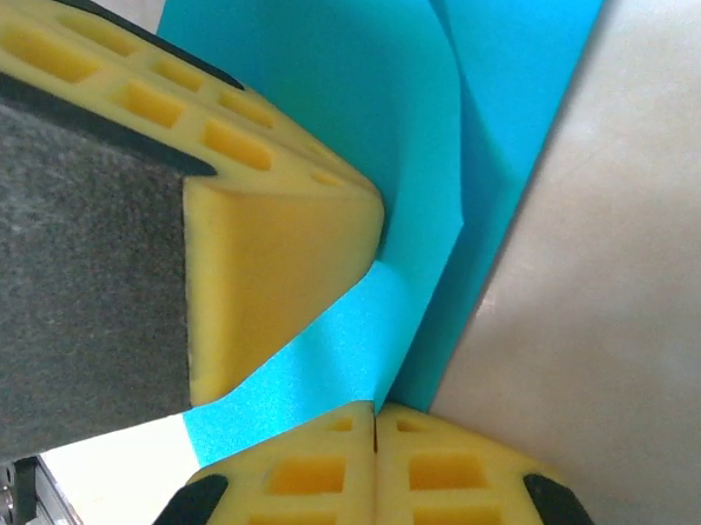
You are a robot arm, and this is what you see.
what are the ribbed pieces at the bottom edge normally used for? They're for gripping and holding objects.
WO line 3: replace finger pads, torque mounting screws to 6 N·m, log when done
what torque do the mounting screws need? The mounting screws need 6 N·m.
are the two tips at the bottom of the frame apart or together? They're together, with just a thin seam between them.
Quick check: fingertips to the paper @ x=395, y=117, along the approach axis, how far? approximately 0.4 inches
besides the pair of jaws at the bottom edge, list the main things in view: blue sheet, yellow-and-grey block-like part, pale surface
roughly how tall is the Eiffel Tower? about 330 m
